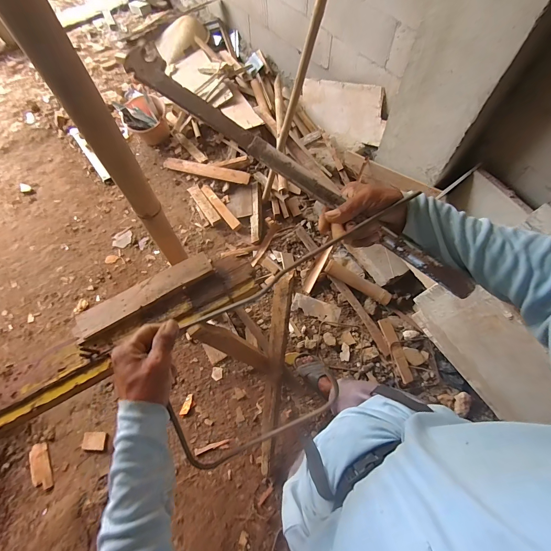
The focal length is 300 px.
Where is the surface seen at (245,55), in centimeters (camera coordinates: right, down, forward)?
(-22.6, -166.9, 226.1)

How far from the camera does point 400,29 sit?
1.291 metres

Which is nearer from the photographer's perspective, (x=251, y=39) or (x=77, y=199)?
(x=77, y=199)

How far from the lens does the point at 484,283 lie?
1.278 feet

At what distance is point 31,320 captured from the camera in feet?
5.099

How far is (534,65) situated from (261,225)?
128.9 cm

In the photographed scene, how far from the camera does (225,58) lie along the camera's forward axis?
7.369 ft

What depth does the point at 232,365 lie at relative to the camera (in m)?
1.456

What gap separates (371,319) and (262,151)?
1.244 m

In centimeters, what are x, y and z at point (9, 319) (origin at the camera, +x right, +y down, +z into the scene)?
(-132.0, 21.8, 155.0)

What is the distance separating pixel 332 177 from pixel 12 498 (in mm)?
2004

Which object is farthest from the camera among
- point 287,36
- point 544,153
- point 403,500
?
point 287,36

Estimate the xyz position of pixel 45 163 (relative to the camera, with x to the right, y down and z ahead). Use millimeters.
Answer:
(-1523, -747, 2035)

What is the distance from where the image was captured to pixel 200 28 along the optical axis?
218.3 cm

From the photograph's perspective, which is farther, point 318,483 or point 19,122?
point 19,122

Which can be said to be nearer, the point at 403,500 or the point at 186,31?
the point at 403,500

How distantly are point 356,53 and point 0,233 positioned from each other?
86.07 inches

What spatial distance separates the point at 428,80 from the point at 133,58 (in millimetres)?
1152

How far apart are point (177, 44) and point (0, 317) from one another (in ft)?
7.007

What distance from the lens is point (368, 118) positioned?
5.419ft

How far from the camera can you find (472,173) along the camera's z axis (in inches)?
50.55

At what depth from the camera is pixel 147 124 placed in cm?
193.3

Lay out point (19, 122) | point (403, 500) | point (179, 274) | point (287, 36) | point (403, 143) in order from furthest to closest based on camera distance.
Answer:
point (19, 122) > point (287, 36) > point (403, 143) > point (179, 274) > point (403, 500)
